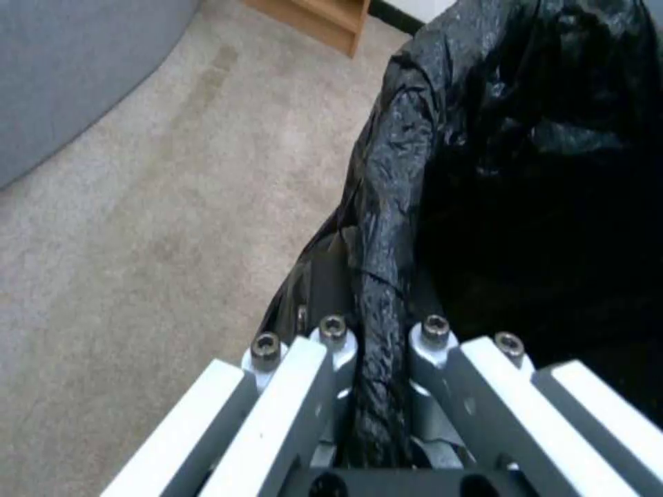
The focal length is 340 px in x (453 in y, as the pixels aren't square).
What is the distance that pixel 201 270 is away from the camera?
0.474m

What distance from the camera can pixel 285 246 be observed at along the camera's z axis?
54.7 cm

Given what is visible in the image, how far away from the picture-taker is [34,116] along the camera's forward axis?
1.454ft

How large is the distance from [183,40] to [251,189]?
0.367 m

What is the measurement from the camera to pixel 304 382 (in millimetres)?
76

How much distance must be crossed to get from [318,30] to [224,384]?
997 mm

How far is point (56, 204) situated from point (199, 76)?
0.347m

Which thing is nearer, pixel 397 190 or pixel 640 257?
pixel 397 190

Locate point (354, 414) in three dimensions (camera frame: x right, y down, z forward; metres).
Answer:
(0.006, 0.034, 0.091)

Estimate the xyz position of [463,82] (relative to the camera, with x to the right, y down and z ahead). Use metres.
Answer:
(0.055, -0.053, 0.142)

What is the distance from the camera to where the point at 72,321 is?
388mm

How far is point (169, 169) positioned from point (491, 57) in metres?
0.525

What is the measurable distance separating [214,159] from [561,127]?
53.9 cm

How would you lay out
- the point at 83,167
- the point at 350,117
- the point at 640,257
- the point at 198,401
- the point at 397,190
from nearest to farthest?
the point at 198,401
the point at 397,190
the point at 640,257
the point at 83,167
the point at 350,117

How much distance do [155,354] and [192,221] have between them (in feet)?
0.557

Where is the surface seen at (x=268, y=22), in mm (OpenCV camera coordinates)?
(-176, -463, 918)

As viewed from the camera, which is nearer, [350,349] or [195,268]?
[350,349]

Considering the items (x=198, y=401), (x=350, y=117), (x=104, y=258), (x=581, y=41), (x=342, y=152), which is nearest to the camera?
(x=198, y=401)

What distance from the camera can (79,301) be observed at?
0.401m

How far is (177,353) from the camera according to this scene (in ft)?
1.339

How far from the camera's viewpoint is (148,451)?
0.210 feet

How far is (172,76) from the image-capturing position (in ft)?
2.195

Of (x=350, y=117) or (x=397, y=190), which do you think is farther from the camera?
(x=350, y=117)
